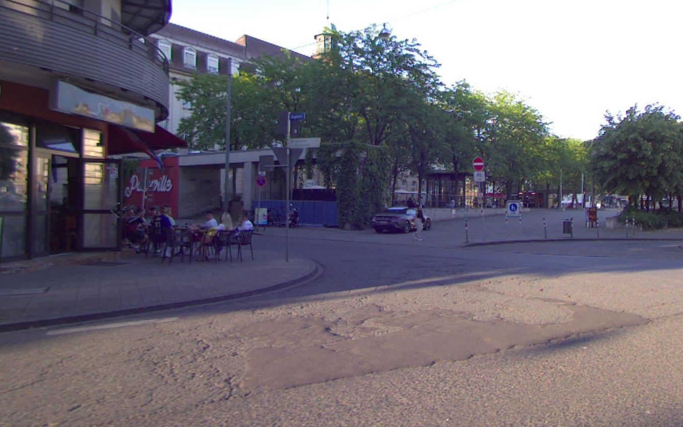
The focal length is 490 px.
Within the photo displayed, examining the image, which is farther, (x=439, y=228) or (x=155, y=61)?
(x=439, y=228)

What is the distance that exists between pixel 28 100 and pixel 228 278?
224 inches

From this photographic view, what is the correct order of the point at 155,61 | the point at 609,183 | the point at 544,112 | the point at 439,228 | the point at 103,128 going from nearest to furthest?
1. the point at 155,61
2. the point at 103,128
3. the point at 439,228
4. the point at 609,183
5. the point at 544,112

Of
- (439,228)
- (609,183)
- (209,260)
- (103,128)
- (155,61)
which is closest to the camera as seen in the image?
(209,260)

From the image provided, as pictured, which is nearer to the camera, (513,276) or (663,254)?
(513,276)

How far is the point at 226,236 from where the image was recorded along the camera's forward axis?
13.2 metres

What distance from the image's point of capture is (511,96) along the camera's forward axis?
54.9 meters

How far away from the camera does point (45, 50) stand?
9.70 meters

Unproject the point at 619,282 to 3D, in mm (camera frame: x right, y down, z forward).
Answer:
(5065, 1211, 8618)

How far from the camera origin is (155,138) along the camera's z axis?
1583cm

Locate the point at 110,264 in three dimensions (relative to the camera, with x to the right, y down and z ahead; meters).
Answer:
(-4.85, 1.02, 10.99)

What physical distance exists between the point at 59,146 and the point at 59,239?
13.3 feet

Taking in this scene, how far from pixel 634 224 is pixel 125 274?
27426 millimetres

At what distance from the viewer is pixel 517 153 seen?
5152cm

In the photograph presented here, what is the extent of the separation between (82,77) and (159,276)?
4.63m

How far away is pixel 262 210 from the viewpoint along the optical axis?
2798cm

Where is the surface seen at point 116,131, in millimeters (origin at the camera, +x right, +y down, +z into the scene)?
(-7184, -2566, 16520)

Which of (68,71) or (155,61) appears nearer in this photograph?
(68,71)

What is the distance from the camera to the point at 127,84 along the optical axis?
11434 mm

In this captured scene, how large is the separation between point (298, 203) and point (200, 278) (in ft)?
74.0

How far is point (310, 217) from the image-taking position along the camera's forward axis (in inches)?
1240

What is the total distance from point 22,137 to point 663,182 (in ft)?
98.4

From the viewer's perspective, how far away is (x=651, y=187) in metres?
28.2
